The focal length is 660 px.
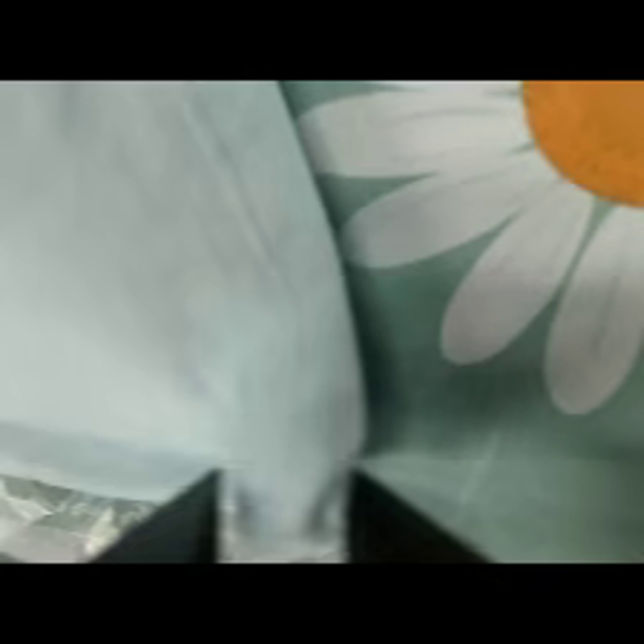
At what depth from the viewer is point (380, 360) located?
16.4 centimetres

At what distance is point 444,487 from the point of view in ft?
0.614

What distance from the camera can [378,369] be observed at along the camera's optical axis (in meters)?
0.166

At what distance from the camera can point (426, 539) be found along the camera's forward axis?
14.3 centimetres

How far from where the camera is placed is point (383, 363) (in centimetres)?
16.4

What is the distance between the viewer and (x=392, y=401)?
0.171 meters

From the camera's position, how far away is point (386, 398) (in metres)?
0.171

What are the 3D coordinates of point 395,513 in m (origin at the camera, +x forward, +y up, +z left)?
(0.158, -0.037, -0.028)

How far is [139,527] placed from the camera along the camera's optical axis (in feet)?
0.486

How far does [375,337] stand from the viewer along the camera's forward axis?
0.160 metres
